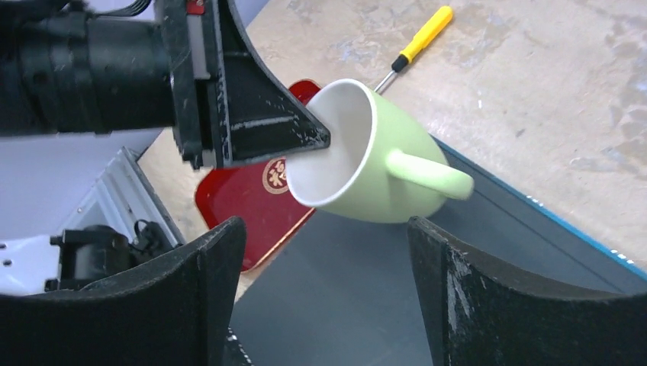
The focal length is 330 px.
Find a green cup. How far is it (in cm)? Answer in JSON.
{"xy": [381, 178], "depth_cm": 18.1}
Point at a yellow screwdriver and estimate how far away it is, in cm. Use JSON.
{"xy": [434, 26], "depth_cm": 39.7}
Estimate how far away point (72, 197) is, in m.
0.606
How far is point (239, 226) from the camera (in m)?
0.139
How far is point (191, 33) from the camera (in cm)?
15.7
